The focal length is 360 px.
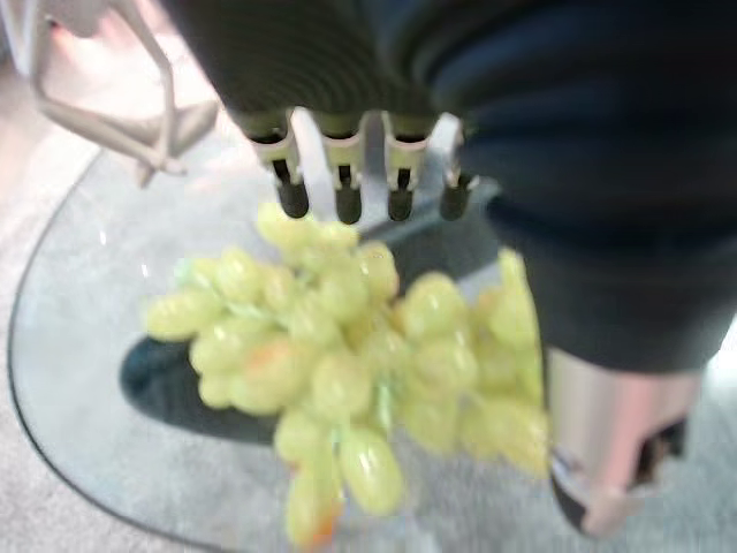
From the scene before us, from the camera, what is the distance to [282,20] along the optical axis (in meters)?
0.061

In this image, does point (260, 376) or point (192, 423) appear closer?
point (260, 376)

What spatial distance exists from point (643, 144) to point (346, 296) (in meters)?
0.113

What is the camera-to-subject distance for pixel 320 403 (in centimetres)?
13.3

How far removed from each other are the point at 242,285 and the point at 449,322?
0.087m

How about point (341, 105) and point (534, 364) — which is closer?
point (341, 105)

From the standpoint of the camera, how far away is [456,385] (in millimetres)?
127

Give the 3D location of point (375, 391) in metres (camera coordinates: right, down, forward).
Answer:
(0.000, 0.036, 0.139)

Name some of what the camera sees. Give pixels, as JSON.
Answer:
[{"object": "grapes", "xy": [335, 347]}]

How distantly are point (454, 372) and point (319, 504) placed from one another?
0.069 metres

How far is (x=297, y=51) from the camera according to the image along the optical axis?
0.068 meters

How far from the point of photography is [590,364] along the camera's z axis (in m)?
0.066

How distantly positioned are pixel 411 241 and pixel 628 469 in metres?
0.195

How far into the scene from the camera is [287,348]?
0.441 ft

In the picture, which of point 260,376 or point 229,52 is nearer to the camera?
point 229,52

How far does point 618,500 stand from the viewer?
73 mm

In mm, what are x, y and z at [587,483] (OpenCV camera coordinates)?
(43, 38, 74)

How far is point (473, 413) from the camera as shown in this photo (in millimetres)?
127
